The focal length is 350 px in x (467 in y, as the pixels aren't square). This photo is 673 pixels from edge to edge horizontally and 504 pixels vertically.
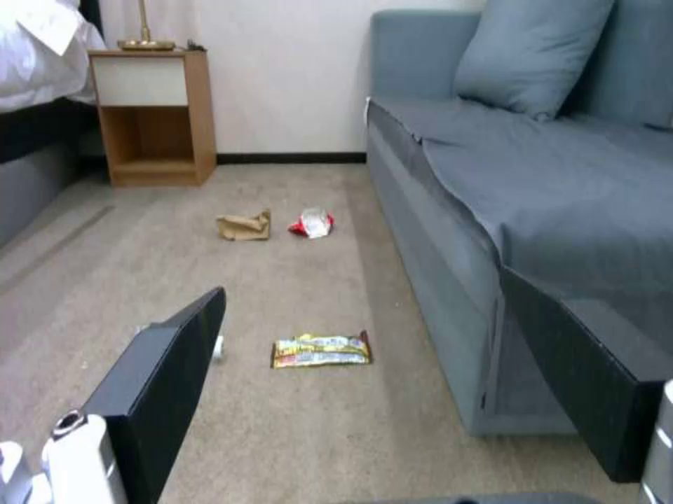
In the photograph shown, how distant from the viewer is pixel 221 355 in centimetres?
69.4

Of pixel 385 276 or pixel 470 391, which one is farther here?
pixel 385 276

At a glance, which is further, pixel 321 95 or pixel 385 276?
pixel 321 95

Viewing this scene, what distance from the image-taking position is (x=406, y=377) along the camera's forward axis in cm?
67.4

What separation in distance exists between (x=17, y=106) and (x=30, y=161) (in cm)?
20.4

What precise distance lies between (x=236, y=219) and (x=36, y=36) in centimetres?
79.6

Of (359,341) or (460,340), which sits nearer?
(460,340)

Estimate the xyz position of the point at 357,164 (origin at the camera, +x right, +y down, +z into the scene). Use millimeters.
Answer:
(114, -341, 1887)

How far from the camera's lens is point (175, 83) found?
1446 mm

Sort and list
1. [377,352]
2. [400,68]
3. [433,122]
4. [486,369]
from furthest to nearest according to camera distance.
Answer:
[400,68], [433,122], [377,352], [486,369]

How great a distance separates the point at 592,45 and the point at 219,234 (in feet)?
4.092

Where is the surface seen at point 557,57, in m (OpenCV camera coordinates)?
(0.670, -0.434, 1.038)

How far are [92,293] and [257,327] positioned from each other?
46.7 cm

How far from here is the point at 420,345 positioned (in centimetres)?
74.7

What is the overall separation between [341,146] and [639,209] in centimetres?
154.8

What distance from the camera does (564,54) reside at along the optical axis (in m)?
1.030

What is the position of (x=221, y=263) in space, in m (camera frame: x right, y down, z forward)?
(-0.341, 0.034, 1.028)

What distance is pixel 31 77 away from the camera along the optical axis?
1131 millimetres

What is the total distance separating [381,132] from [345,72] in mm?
708

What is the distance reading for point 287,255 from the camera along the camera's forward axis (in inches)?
42.19

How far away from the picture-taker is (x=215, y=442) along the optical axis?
1.840ft

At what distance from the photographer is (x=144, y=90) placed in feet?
4.740

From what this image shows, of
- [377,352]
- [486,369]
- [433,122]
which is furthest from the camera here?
[433,122]
